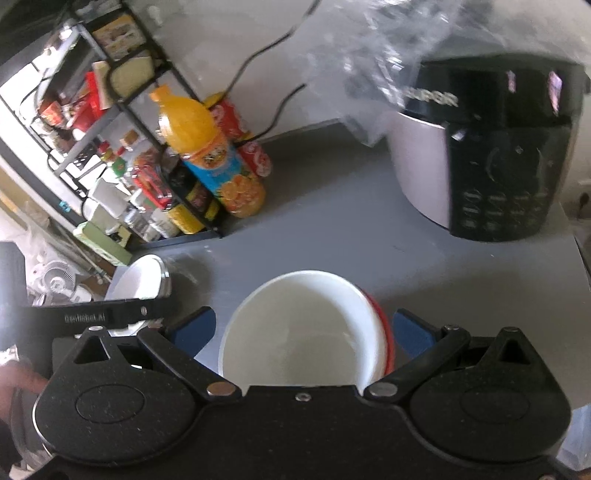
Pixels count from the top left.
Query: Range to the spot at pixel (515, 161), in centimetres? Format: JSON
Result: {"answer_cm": 18.4}
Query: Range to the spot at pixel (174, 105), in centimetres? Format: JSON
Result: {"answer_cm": 35.5}
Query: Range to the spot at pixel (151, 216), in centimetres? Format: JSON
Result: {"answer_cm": 56.2}
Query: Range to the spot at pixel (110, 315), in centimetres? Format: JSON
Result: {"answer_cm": 17.2}
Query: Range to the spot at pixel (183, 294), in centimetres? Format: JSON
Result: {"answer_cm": 49.4}
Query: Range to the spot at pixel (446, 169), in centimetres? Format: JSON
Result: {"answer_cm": 24.3}
